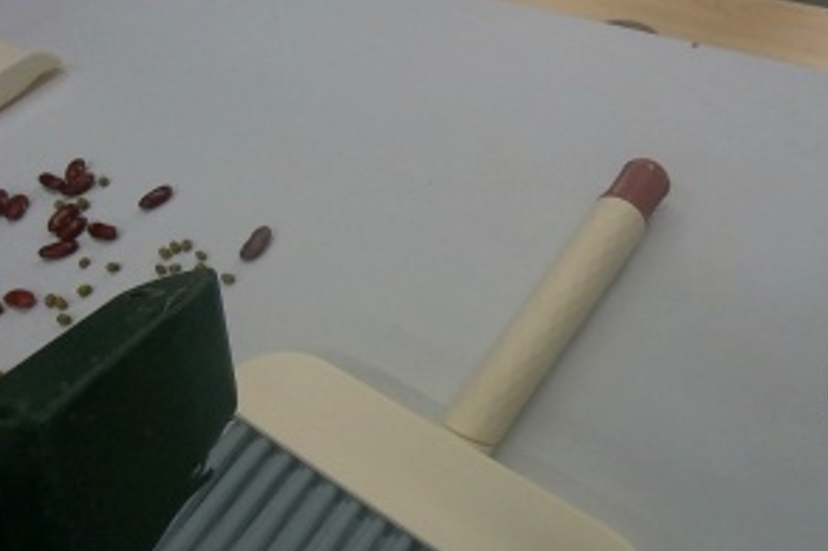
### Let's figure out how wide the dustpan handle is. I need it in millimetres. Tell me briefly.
Looks like 21 mm.

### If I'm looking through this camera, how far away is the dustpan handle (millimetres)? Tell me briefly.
It's roughly 222 mm from the lens.

